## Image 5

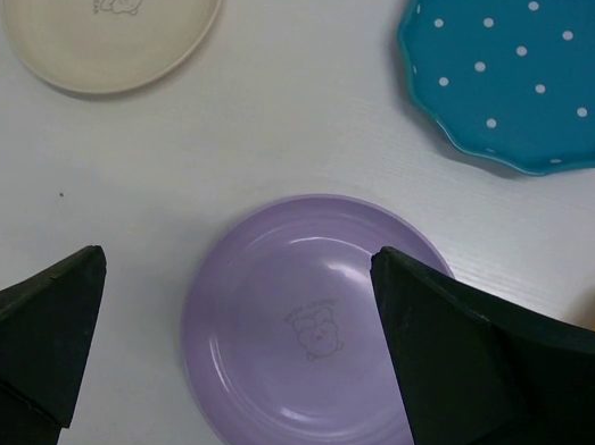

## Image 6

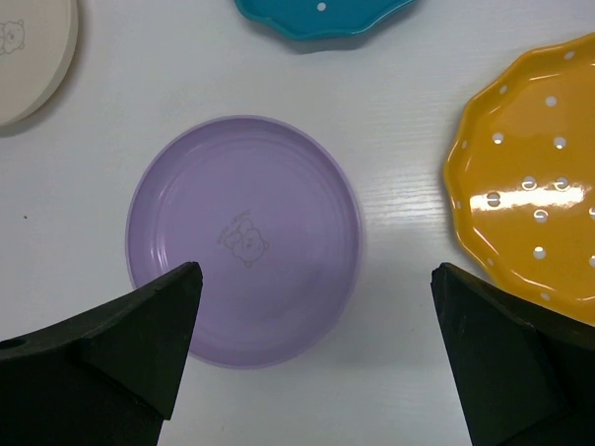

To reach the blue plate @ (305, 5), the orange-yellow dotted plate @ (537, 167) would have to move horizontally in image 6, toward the left.
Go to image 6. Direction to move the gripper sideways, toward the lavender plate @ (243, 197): left.
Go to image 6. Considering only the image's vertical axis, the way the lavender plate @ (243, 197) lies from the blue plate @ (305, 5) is down.
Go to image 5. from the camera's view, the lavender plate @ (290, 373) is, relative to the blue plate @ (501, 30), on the left.
